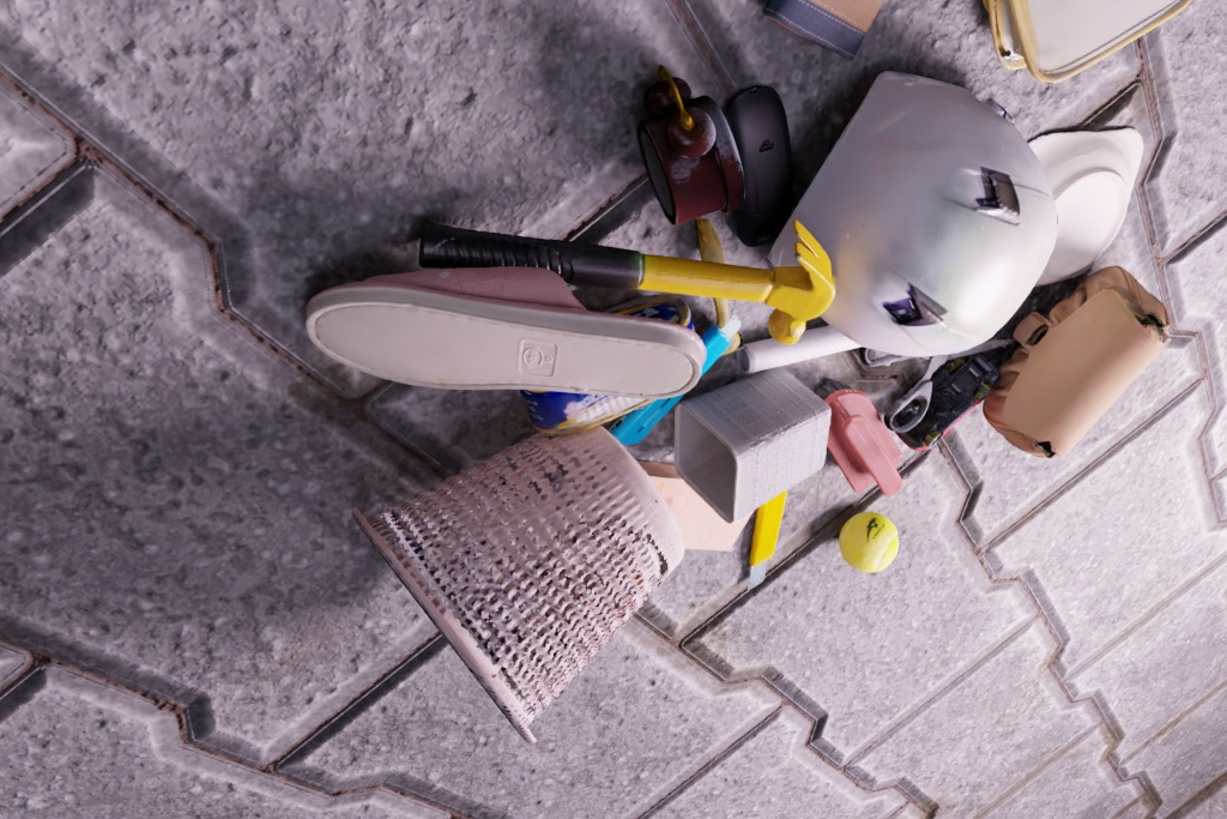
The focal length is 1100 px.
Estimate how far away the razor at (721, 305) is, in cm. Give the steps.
Edge pixels: (704, 218), (734, 351)
Real size across the line of sight ~ 11.2 cm
Size in the image = sqrt((734 - 704)**2 + (351 - 218)**2) = 136 px
Depth = focal length * real size / size in the image = 1100 * 11.2 / 136 = 90.6 cm
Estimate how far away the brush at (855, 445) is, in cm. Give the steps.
Edge pixels: (823, 380), (897, 491)
Real size across the line of sight ~ 13.0 cm
Size in the image = sqrt((897 - 823)**2 + (491 - 380)**2) = 133 px
Depth = focal length * real size / size in the image = 1100 * 13.0 / 133 = 107.5 cm
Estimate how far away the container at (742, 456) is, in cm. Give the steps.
Edge pixels: (684, 481), (814, 392)
Real size across the line of sight ~ 14.0 cm
Size in the image = sqrt((814 - 684)**2 + (481 - 392)**2) = 158 px
Depth = focal length * real size / size in the image = 1100 * 14.0 / 158 = 97.5 cm
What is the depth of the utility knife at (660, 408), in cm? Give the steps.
Edge pixels: (619, 441), (740, 320)
Real size across the line of sight ~ 14.4 cm
Size in the image = sqrt((740 - 619)**2 + (441 - 320)**2) = 171 px
Depth = focal length * real size / size in the image = 1100 * 14.4 / 171 = 92.6 cm
